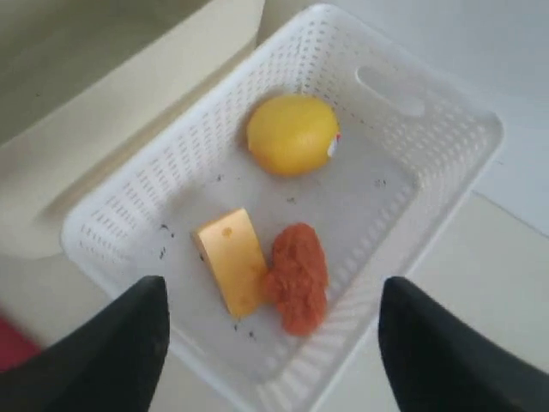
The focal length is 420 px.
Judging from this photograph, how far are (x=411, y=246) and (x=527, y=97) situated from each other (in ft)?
0.35

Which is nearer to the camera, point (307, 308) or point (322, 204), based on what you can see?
point (307, 308)

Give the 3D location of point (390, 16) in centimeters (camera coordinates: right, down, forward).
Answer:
(6.9, -10.0, 24.8)

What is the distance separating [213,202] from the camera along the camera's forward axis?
300 mm

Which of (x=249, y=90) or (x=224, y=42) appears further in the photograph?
(x=249, y=90)

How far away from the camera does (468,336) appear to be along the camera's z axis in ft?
0.28

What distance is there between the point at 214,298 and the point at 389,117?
17.3 centimetres

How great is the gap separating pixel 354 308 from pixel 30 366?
185mm

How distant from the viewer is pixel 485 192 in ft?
1.05

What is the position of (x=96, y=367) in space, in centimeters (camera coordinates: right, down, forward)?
(-3.0, 3.1, 7.3)

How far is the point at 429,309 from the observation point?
9.6 centimetres

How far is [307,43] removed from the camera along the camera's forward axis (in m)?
0.29

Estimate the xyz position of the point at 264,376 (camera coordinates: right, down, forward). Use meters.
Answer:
(-0.005, 0.115, 0.261)

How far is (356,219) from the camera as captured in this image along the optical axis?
0.999 feet

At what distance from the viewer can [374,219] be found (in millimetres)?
306

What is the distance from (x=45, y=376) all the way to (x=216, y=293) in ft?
0.69

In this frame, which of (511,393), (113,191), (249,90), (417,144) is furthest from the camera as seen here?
(417,144)

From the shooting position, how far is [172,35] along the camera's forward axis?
183 mm

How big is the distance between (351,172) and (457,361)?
247 millimetres

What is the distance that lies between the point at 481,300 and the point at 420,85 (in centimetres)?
15.5

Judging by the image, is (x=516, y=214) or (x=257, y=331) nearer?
(x=257, y=331)

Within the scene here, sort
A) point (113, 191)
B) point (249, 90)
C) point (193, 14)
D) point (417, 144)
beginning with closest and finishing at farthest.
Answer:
point (193, 14) < point (113, 191) < point (249, 90) < point (417, 144)

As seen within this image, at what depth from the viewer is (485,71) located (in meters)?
0.24
